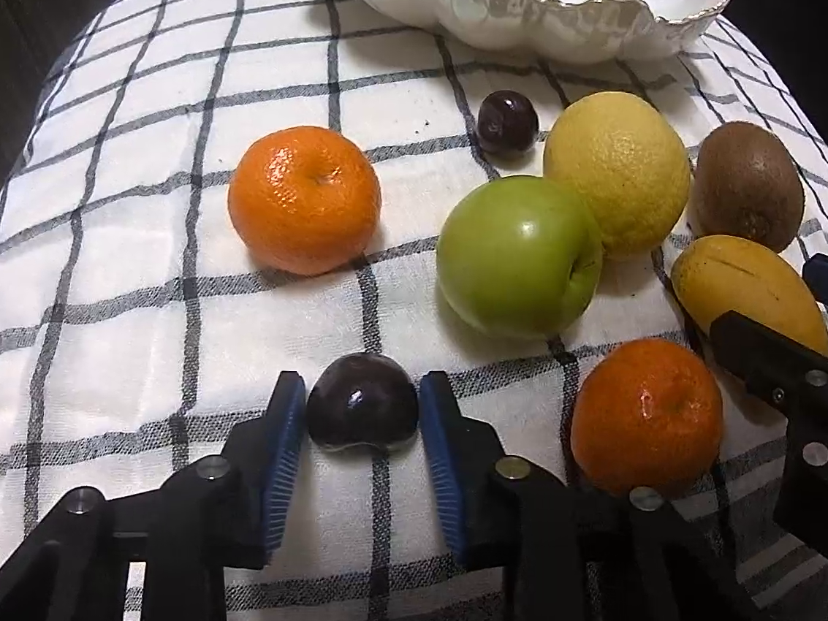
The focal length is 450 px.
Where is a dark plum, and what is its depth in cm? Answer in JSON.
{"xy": [364, 408], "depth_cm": 10.5}
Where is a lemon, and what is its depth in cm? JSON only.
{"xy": [620, 172], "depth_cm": 11.6}
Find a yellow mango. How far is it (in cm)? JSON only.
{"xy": [747, 289], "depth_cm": 10.7}
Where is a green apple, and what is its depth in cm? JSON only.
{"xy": [517, 256], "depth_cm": 10.4}
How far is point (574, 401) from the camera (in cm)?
12.2
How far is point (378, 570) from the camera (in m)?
0.10
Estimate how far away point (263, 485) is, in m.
0.07
